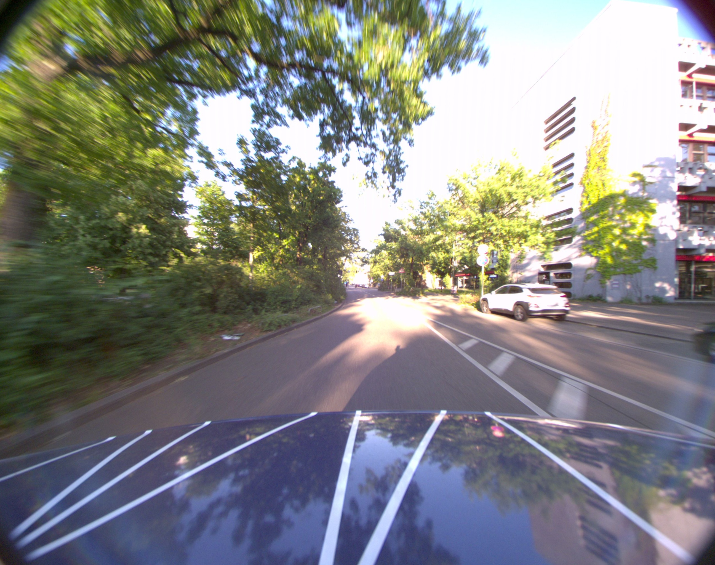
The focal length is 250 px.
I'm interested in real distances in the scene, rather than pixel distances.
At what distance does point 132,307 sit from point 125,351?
36.7 inches

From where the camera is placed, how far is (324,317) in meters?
11.7

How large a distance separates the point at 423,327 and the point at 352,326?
265 centimetres

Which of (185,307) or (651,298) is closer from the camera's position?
(185,307)

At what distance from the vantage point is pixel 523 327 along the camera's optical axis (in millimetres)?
9533

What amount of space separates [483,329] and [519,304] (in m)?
2.72

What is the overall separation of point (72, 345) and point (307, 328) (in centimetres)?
656

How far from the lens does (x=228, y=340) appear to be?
670 centimetres

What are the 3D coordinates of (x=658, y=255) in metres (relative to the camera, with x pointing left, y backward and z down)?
(-20.05, -16.79, -1.98)

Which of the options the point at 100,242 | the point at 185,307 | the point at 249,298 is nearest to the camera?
the point at 185,307

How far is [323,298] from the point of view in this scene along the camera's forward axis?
612 inches

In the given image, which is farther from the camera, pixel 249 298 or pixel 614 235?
pixel 614 235

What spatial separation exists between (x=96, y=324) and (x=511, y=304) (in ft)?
41.7

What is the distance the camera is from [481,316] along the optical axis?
1227 cm

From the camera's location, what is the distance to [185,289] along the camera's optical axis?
23.7 feet

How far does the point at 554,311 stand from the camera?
31.7ft

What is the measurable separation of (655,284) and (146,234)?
1286 inches

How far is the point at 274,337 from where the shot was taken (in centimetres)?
741

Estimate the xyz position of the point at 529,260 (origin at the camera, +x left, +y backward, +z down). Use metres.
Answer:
(-16.02, -23.54, -2.37)

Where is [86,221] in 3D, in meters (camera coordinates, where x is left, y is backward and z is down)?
(4.84, -4.45, -1.13)

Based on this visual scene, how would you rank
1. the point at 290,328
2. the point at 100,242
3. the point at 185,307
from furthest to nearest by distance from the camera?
the point at 100,242 > the point at 290,328 > the point at 185,307

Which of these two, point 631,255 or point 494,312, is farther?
point 631,255

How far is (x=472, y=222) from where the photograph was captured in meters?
13.5
